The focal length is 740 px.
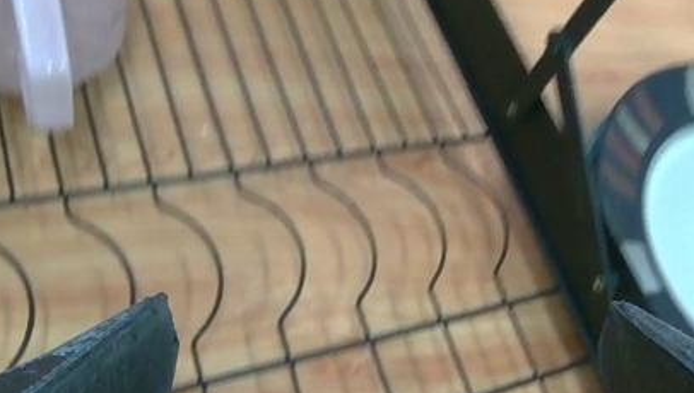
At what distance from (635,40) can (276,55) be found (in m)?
0.258

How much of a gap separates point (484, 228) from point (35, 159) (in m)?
0.217

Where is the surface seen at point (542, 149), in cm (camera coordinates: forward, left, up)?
(34.5, -9.3, 2.2)

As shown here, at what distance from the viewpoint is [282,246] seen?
1.135 feet

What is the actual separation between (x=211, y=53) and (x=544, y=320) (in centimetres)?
21.9

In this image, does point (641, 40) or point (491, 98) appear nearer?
point (491, 98)

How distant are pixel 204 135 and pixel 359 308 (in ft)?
0.371

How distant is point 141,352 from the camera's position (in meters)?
0.129

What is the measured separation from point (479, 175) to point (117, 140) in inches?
7.32

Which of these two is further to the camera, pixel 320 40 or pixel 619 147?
pixel 320 40

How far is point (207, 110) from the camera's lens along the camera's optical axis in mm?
373

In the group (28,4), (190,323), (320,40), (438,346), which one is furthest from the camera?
(320,40)

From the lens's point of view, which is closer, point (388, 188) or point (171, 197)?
point (171, 197)

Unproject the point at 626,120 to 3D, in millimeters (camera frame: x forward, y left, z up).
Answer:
(370, -143, 39)

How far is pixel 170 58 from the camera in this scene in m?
0.383

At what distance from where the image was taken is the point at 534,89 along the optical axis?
0.339 meters

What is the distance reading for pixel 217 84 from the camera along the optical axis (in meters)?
0.384

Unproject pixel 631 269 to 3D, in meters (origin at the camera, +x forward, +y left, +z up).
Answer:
(0.313, -0.124, -0.032)

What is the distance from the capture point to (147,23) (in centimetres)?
39.1

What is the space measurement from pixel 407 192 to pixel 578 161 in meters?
0.093

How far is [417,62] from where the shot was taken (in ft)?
1.415

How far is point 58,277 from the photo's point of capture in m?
0.310

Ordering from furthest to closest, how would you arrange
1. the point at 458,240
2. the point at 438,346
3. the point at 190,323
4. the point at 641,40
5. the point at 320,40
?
the point at 641,40 → the point at 320,40 → the point at 458,240 → the point at 438,346 → the point at 190,323
